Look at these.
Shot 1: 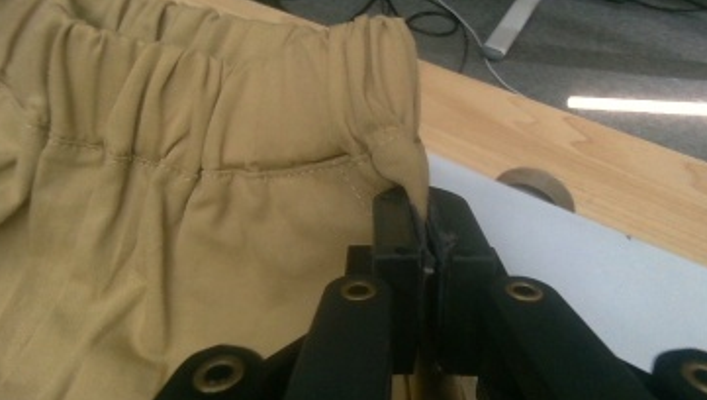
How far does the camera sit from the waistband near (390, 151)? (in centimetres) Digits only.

13.0

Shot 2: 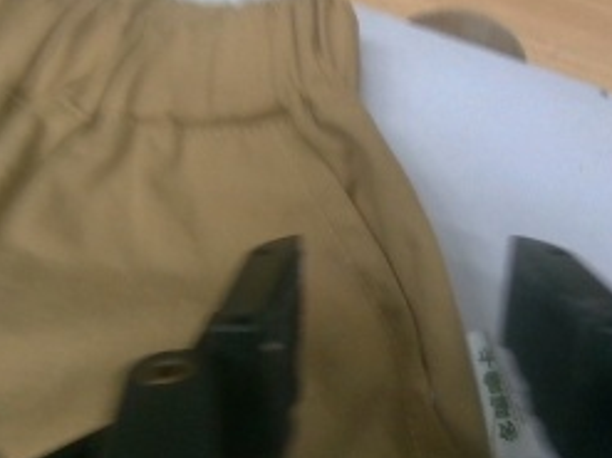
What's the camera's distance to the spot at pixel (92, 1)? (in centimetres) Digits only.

17.8

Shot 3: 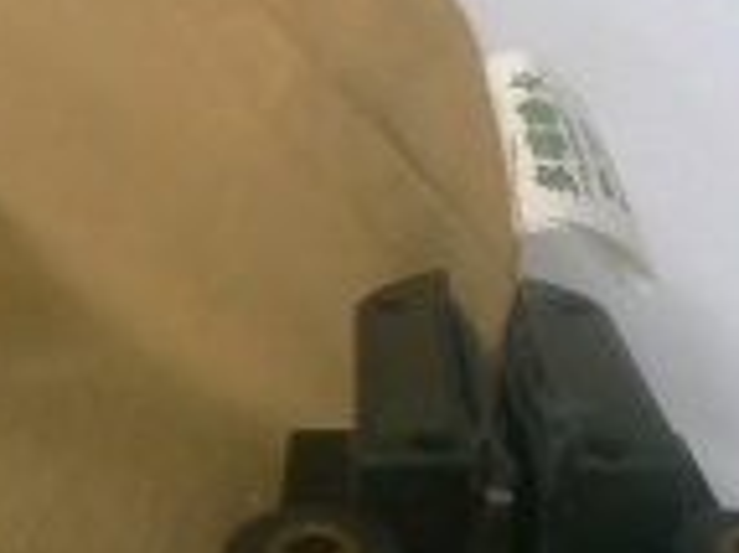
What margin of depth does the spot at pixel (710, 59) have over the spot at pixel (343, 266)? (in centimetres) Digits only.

3.5

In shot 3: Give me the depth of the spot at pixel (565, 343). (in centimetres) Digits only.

9.9

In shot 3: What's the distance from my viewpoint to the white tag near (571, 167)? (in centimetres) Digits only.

16.3

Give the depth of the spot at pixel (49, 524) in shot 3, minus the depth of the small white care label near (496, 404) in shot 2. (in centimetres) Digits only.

2.6

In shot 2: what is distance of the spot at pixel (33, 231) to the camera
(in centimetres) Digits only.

12.4

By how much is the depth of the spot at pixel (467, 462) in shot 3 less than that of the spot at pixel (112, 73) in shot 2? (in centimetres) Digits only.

7.9

